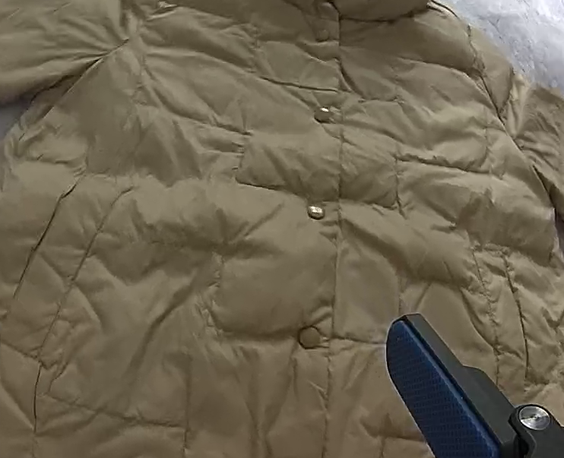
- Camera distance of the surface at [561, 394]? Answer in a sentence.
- The surface at [561, 394] sits about 36.6 cm away.
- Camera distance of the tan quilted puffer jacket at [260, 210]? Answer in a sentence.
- The tan quilted puffer jacket at [260, 210] sits about 36.3 cm away.
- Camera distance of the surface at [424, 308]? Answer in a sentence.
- The surface at [424, 308] sits about 36.2 cm away.
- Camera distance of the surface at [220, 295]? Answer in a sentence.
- The surface at [220, 295] sits about 32.5 cm away.
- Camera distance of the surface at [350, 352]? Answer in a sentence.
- The surface at [350, 352] sits about 33.3 cm away.
